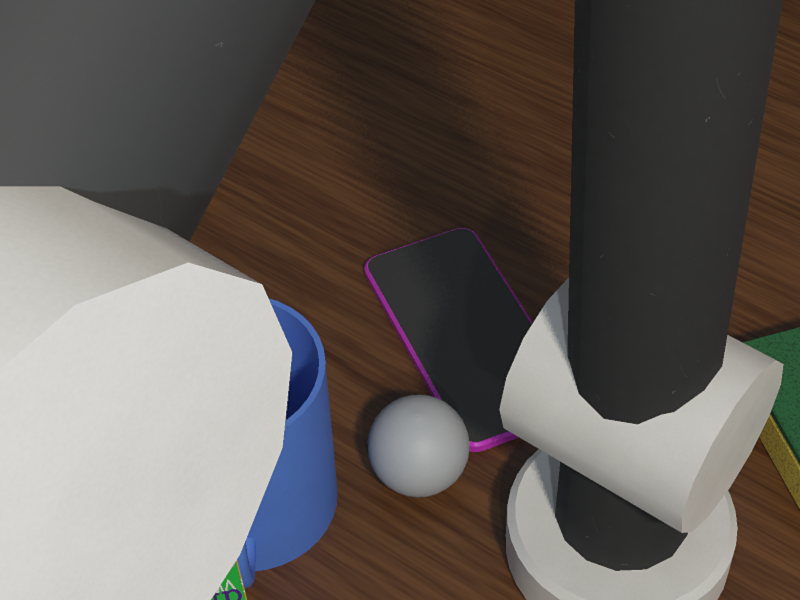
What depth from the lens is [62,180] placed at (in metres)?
0.204

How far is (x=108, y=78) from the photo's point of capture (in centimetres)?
20.5

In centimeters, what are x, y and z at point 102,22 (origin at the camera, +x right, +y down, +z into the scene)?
(-3.9, -3.6, 20.4)

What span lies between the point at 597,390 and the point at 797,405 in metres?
0.209

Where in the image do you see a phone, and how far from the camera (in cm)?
(454, 324), 90.1 cm

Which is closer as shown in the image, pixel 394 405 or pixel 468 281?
pixel 394 405

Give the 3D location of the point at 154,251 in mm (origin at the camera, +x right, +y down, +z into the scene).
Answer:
(-31, -6, 195)

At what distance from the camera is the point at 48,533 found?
0.648 feet

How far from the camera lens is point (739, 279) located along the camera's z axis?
929 millimetres

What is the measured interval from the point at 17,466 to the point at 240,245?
77.4 centimetres

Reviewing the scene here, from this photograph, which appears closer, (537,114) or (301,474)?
(301,474)

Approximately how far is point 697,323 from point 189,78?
427mm

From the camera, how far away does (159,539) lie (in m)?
0.223

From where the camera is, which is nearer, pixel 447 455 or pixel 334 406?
pixel 447 455

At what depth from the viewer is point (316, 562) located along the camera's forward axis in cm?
81.0

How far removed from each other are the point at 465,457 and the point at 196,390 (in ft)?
1.999

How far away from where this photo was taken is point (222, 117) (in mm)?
221

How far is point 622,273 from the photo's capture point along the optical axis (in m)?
0.588
